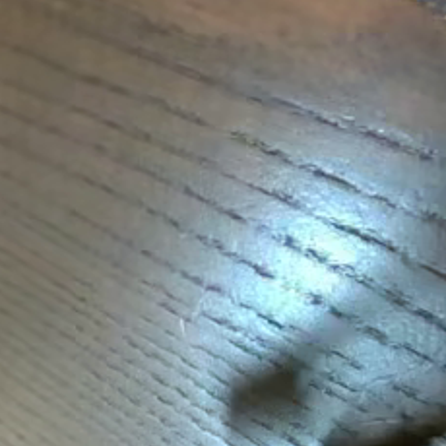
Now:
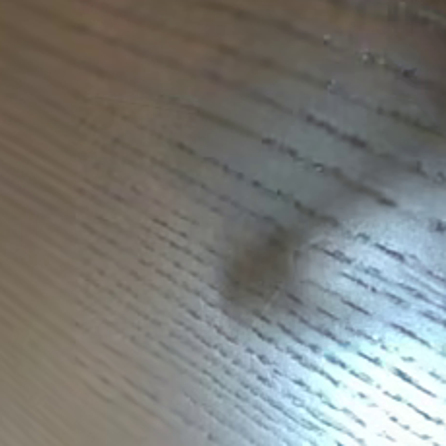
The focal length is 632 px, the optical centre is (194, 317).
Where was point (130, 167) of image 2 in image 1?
[29, 231]
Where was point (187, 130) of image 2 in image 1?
[78, 197]
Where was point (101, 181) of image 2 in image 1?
[3, 243]
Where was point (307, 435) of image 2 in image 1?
out of view
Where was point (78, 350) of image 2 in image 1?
out of view
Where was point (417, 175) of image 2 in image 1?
[291, 250]
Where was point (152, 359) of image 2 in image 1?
[63, 418]
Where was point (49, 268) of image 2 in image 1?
out of view
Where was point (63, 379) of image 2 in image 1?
out of view
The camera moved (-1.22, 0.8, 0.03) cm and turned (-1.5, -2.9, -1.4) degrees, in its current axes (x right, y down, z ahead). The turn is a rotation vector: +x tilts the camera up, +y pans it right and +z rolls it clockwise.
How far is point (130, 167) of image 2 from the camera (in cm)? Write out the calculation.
In image 1: (29, 231)
Lens distortion: small
Corrected for the turn = (29, 231) rotated by (1.5, 2.9, 1.4) degrees = (64, 212)
Parallax in x = 64 - 130 = -66 px
Pixels from centre = 64 - 194 = -130 px
Depth = (focal length * move right - pixels from centre * move ahead) / parallax = (632 * (-1.22) - (-130) * 0.03) / (-66) = (-771.04 - (-3.9)) / (-66) = -767.14 / (-66) = 11.6 cm
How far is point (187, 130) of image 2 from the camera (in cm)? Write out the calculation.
In image 1: (78, 197)
Lens distortion: small
Corrected for the turn = (78, 197) rotated by (1.5, 2.9, 1.4) degrees = (113, 178)
Parallax in x = 113 - 187 = -74 px
Pixels from centre = 113 - 194 = -81 px
Depth = (focal length * move right - pixels from centre * move ahead) / parallax = (632 * (-1.22) - (-81) * 0.03) / (-74) = (-771.04 - (-2.43)) / (-74) = -768.61 / (-74) = 10.4 cm
